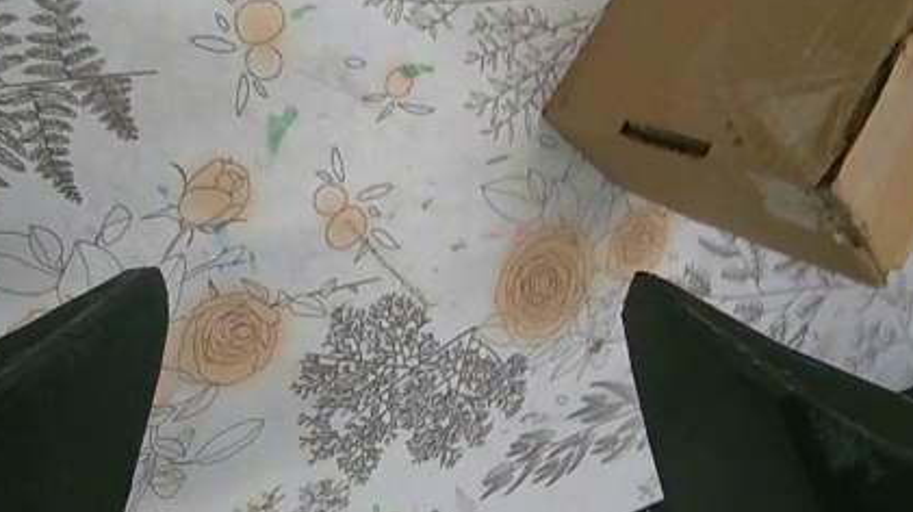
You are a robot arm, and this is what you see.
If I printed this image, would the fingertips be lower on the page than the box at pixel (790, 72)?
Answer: yes
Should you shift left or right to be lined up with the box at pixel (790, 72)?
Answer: right
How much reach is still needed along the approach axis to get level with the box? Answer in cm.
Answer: approximately 6.8 cm
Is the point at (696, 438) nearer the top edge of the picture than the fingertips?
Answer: no
